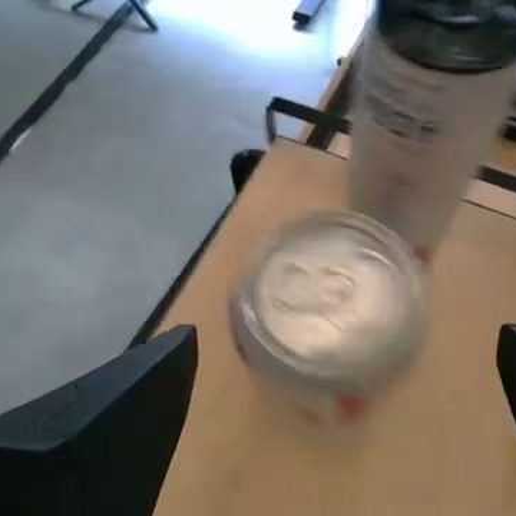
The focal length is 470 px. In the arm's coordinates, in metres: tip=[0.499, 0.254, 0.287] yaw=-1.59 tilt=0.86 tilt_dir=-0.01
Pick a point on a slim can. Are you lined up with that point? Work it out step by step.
Slim can: at (432, 122)
Going straight down, the gripper lands at: (321, 468)
Error right in the image ~ 0.033 m
Error up in the image ~ 0.076 m
Image right, in the arm's axes = (cos(yaw), sin(yaw)) = (cos(-1.59), sin(-1.59)) = (-0.019, -1.000)
Image up, in the arm's axes = (-sin(yaw), cos(yaw)) = (1.000, -0.019)
Move = error right * image right + error up * image up = 0.033 * (-0.019, -1.000) + 0.076 * (1.000, -0.019) = (0.075, -0.034) m
Target = tip + move = (0.499, 0.254) + (0.075, -0.034) = (0.574, 0.220) m
Distance to move = sqrt(0.075**2 + (-0.034)**2) = 0.082 m
Lined up (within 0.02 m)? 0.082 >= 0.02, so no
